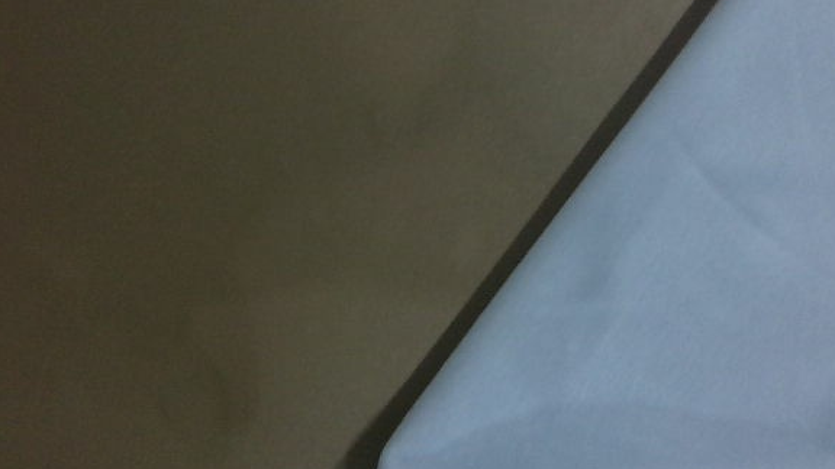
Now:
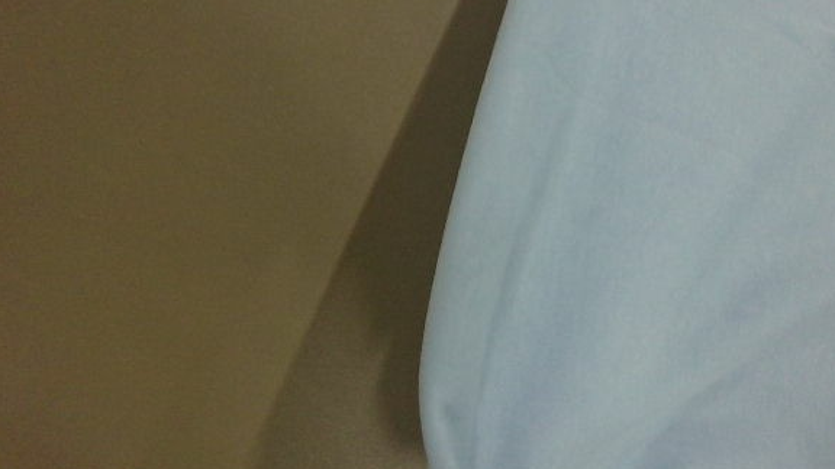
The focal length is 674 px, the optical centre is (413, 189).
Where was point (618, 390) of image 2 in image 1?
out of view
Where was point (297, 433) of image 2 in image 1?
out of view
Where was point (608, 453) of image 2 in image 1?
out of view
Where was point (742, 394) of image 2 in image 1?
out of view
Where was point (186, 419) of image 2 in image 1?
out of view
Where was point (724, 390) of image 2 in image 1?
out of view
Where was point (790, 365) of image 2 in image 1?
out of view
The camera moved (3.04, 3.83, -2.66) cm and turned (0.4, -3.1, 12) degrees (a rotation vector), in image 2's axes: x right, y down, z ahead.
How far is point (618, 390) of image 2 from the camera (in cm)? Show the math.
Match in image 1: out of view, so can't triangulate
Depth by eye: about 19.6 cm
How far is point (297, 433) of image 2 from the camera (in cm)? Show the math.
Match in image 1: out of view, so can't triangulate
Depth by eye: about 20.0 cm
